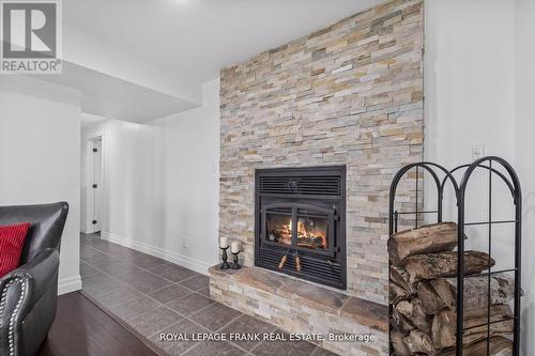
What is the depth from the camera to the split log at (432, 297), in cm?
115.2
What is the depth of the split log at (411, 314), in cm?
119.9
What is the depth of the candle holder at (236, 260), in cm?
253.7
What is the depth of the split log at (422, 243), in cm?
128.7
